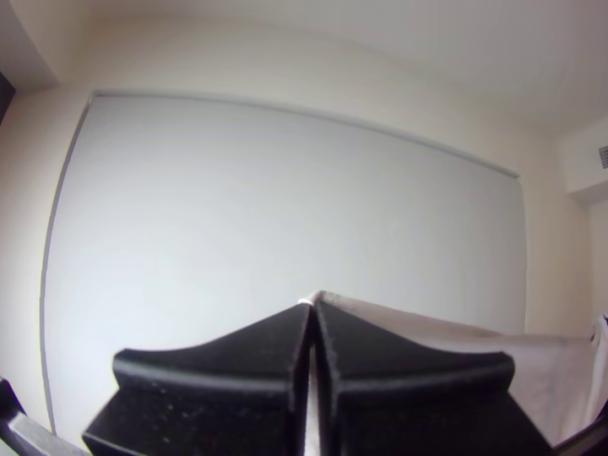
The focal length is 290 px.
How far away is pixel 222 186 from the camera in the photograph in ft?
2.745

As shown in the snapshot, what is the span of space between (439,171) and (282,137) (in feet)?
1.912

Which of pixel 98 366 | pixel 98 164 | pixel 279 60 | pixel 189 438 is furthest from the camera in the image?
pixel 279 60

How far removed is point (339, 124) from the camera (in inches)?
37.18

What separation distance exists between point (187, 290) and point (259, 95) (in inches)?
25.74

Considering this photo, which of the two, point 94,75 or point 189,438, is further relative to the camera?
point 94,75

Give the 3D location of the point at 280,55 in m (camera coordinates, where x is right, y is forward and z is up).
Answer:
(-0.089, 0.939, 0.637)

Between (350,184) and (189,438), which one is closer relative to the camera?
(189,438)

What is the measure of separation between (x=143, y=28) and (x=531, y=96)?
1.789 m

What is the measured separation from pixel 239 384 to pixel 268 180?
0.848 m

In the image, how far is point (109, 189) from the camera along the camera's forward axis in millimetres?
775

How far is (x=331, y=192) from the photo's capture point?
89.0 centimetres

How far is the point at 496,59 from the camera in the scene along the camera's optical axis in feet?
2.872

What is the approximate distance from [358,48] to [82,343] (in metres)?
1.456

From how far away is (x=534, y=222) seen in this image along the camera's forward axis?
3.468 ft

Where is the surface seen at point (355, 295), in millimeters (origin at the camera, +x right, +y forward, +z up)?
(153, 835, -198)

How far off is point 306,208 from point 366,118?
39.6cm

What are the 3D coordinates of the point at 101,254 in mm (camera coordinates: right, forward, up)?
(-618, 732, -78)

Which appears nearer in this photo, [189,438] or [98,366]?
[189,438]

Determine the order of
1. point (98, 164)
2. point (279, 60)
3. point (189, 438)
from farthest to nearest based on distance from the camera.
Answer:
1. point (279, 60)
2. point (98, 164)
3. point (189, 438)

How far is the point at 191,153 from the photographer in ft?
2.759

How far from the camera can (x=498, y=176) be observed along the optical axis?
1.049 meters

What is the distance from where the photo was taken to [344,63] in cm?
98.2
